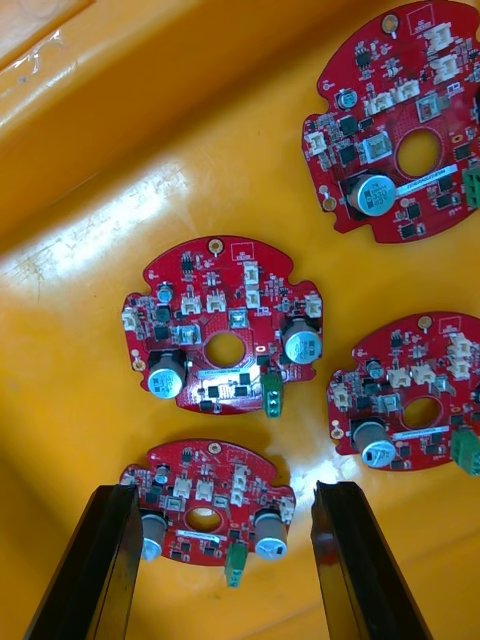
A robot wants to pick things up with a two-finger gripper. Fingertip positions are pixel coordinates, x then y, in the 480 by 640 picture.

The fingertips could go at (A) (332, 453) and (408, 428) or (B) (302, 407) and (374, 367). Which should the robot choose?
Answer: A

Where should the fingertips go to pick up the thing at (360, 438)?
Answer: [[335, 456], [404, 417]]

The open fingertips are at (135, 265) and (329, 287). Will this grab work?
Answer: Yes

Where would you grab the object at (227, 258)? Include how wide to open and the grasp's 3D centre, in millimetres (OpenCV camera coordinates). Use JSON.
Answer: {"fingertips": [[174, 402], [210, 219]], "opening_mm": 90, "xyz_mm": [-18, 3, 184]}

